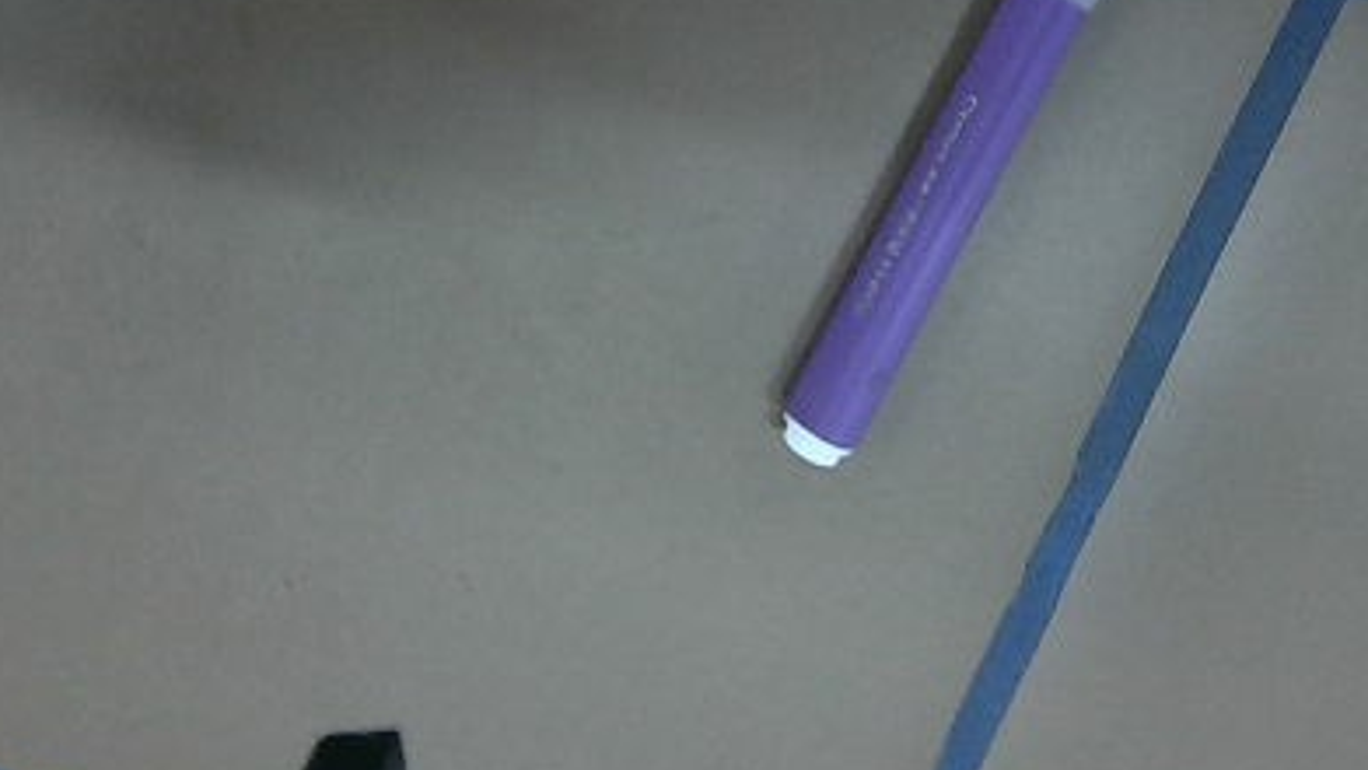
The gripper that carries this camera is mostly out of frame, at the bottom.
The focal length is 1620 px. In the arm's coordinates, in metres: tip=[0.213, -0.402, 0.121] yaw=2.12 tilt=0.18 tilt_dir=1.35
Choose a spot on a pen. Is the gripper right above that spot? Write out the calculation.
Pen: pixel (893, 285)
Spot straight below the gripper: (746, 342)
Offset right in the image ≈ 0.026 m
Offset up in the image ≈ 0.010 m
Image right, in the arm's axes = (cos(yaw), sin(yaw)) = (cos(2.12), sin(2.12)) = (-0.522, 0.853)
Image up, in the arm's axes = (-sin(yaw), cos(yaw)) = (-0.853, -0.522)
Move = offset right × image right + offset up × image up = 0.026 × (-0.522, 0.853) + 0.010 × (-0.853, -0.522) = (-0.022, 0.017) m
New position = tip + move = (0.213, -0.402) + (-0.022, 0.017) = (0.191, -0.385) m
Length of the move = √((-0.022)² + 0.017²) = 0.028 m
Lined up (within 0.02 m)? 0.028 ≥ 0.02, so no
